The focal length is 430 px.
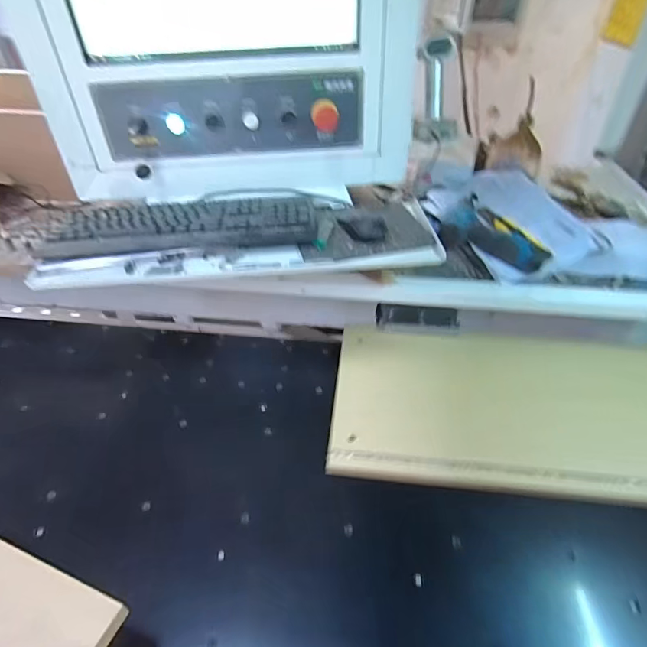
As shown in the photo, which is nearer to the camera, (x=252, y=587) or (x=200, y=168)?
(x=252, y=587)

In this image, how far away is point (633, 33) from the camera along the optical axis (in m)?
1.118

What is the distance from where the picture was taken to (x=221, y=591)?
1.729ft

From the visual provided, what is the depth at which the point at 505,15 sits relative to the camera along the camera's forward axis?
2.152m

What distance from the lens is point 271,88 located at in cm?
72.2

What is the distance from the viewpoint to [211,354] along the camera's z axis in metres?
0.837

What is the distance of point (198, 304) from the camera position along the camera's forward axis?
4.087ft

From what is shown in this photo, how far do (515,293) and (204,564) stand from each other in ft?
2.154

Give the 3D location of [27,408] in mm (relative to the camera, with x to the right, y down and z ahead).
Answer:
(-509, 145, 736)

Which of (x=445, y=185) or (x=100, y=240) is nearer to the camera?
(x=100, y=240)

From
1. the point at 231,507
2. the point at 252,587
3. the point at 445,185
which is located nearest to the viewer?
the point at 252,587

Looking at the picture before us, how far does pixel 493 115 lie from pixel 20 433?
8.605 ft

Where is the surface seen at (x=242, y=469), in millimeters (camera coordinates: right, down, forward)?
(-119, 216, 634)

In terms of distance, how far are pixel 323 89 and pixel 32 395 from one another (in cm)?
74.0

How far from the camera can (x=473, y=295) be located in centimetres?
79.3

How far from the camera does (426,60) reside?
806 millimetres

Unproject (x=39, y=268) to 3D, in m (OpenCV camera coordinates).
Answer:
(-0.444, -0.085, 0.669)

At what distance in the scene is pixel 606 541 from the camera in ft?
1.834

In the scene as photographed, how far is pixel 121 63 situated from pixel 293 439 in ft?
2.192

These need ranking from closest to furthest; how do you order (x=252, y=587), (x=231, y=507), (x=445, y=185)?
1. (x=252, y=587)
2. (x=231, y=507)
3. (x=445, y=185)

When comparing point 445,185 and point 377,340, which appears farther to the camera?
point 445,185

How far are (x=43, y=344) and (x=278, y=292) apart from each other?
49.7cm

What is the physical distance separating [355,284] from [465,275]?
211 mm
